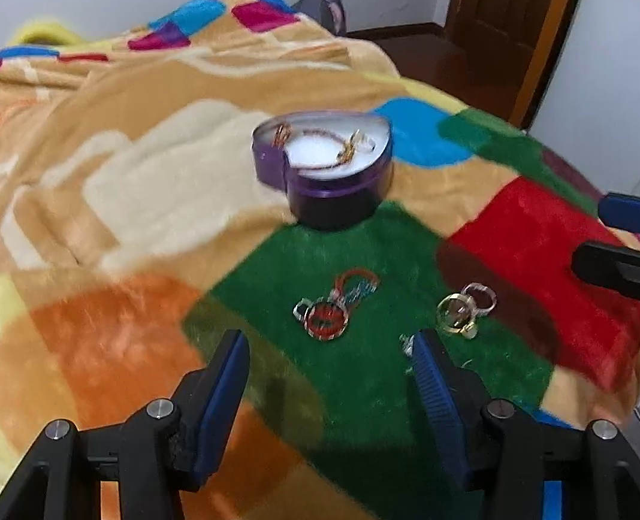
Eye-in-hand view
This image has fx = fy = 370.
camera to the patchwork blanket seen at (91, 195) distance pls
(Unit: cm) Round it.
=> 24
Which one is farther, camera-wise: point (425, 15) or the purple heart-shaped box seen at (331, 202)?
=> point (425, 15)
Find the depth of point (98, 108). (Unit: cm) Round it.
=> 28
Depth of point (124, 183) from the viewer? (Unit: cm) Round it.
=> 25
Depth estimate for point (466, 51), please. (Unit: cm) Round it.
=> 176
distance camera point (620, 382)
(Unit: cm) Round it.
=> 16
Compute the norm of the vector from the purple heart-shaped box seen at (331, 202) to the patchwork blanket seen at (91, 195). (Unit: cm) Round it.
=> 19
